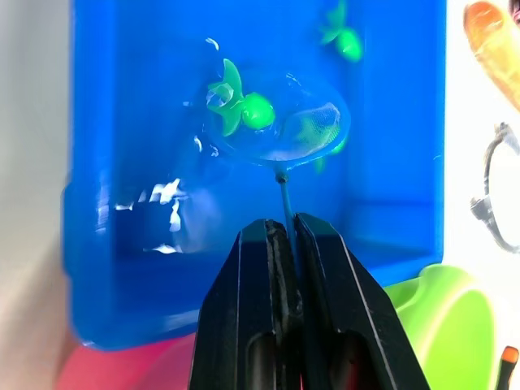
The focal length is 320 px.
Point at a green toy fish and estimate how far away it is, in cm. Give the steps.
Position in the image: (252, 109)
Opposite edges: (213, 84), (256, 129)
Size in pixels = √((256 − 213)² + (129 − 84)²) = 62 px
Physical size ≈ 3.2 cm
Distance = focal length × physical size / size in pixels = 320 × 3.2 / 62 = 16.5 cm
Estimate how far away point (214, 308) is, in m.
0.060
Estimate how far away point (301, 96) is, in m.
0.186
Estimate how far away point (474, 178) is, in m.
0.385
